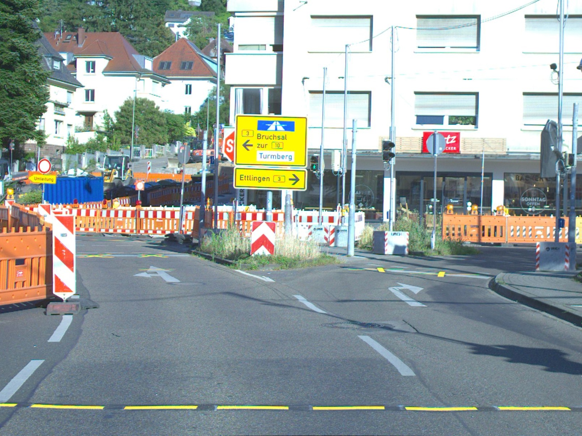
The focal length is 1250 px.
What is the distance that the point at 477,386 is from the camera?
33.7 ft

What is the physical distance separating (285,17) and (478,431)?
4356 cm

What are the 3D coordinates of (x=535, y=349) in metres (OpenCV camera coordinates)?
(2.54, 1.36, 12.89)

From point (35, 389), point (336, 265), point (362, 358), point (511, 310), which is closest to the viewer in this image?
point (35, 389)

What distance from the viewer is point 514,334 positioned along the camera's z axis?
1436 cm

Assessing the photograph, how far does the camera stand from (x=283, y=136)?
2911cm

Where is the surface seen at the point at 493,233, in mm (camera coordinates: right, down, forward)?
(6868, 529, 42103)

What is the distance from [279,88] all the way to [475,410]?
42.2 metres

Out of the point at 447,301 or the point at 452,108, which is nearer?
the point at 447,301

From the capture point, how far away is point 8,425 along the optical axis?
8.32 m

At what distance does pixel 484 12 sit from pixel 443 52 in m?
2.17

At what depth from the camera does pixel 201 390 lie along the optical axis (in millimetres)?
9986

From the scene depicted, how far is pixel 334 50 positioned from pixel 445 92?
472 cm

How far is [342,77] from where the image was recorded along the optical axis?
49.4 m

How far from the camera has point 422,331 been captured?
578 inches

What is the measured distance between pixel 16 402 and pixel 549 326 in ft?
26.4

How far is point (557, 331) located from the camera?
48.7 feet

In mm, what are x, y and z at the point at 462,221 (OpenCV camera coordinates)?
(5818, 115, 42288)

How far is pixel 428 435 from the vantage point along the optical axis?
8.09 metres

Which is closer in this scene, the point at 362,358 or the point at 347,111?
the point at 362,358

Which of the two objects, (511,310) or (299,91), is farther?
(299,91)

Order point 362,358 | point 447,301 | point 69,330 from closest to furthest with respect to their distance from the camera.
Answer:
1. point 362,358
2. point 69,330
3. point 447,301

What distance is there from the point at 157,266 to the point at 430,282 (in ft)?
20.3
